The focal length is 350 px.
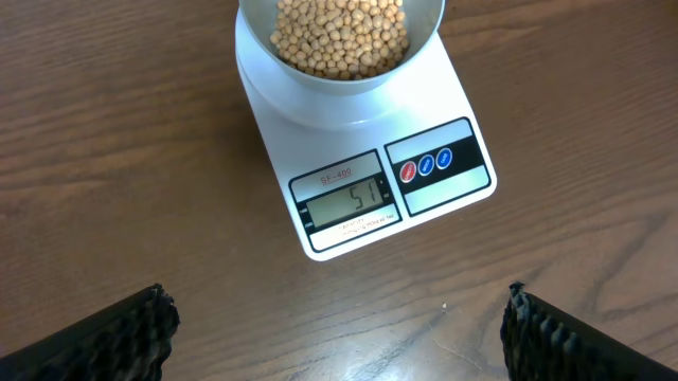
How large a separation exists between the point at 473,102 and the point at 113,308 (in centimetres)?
28.3

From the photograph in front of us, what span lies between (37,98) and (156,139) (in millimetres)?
96

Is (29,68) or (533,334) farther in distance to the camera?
(29,68)

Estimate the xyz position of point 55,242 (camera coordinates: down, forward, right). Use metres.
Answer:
(0.037, 0.246, -0.207)

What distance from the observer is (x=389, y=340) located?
0.833 feet

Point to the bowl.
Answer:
(339, 78)

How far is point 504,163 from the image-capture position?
28.0cm

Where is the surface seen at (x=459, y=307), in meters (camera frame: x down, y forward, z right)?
(0.088, 0.261, 0.089)

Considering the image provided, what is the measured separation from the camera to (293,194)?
9.58 inches

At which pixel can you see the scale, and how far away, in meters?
(360, 159), 0.251 meters

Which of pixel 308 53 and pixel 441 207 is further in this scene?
pixel 441 207

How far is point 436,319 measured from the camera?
0.259 metres

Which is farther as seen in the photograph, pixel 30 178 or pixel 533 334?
pixel 30 178

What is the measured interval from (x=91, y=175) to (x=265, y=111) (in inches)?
5.50

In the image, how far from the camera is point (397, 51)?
8.87 inches

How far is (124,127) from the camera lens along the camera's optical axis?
0.260 m

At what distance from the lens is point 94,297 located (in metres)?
0.242

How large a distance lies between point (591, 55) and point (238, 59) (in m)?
0.299

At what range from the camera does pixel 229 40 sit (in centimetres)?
27.6
